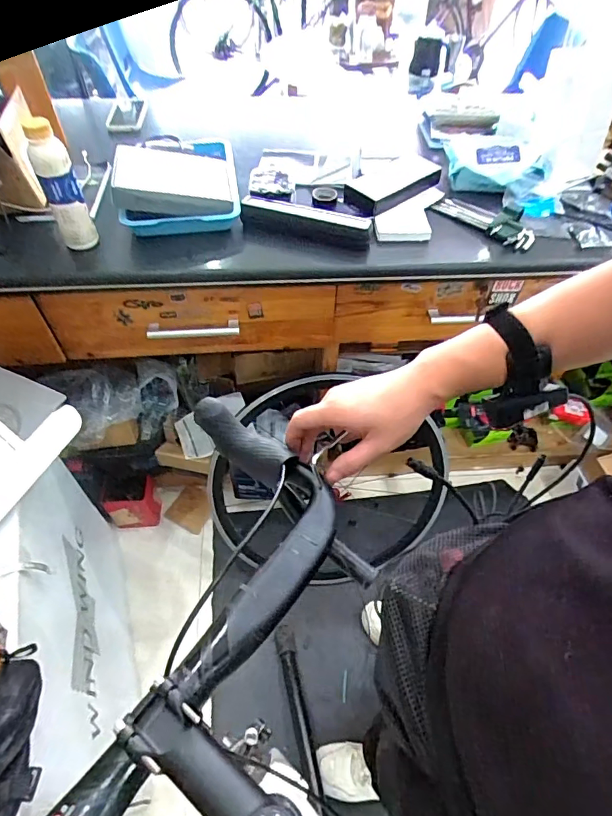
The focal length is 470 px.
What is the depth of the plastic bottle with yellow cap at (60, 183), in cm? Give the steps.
Edges: (32, 116), (86, 250)
Actual size ≈ 24.5 cm
Size in the image = sqrt((86 - 32)^2 + (250 - 116)^2) = 144 px
Distance = focal length * actual size / size in the image = 470 * 24.5 / 144 = 80.0 cm
